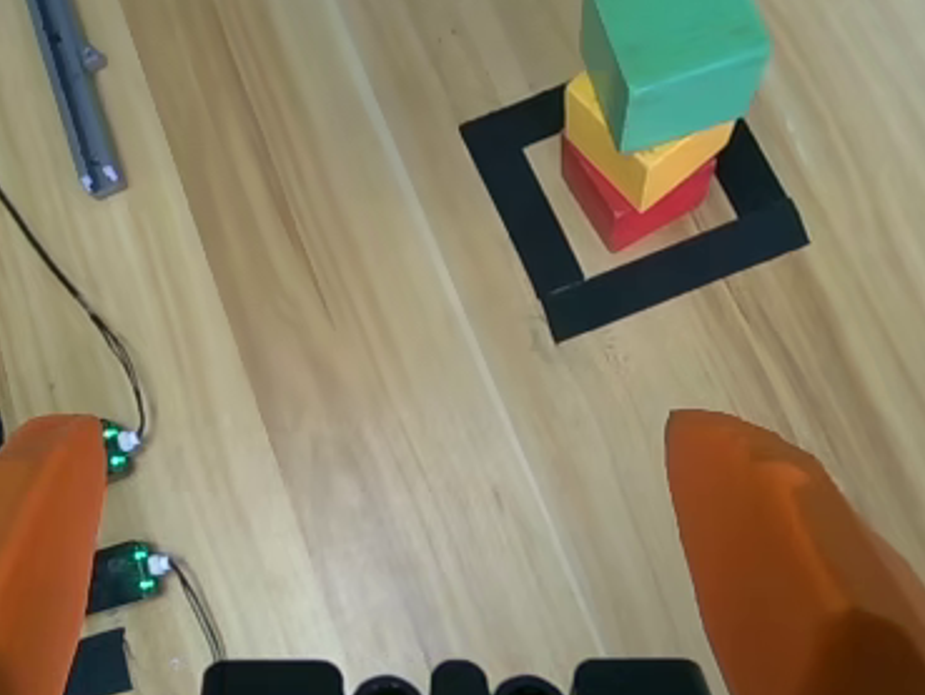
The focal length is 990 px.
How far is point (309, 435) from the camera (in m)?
0.39
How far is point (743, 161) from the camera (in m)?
0.38
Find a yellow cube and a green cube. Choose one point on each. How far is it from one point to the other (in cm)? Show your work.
Yellow cube: at (645, 176), depth ≈ 31.4 cm
Green cube: at (675, 31), depth ≈ 27.3 cm
Difference in the image plane ≈ 3.2 cm
Depth difference = 31.4 - 27.3 = 4.1 cm
Straight-line distance = √(difference in the image plane² + depth difference²) = √(3.2² + 4.1²) = 5.2 cm
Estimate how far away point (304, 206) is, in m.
0.41
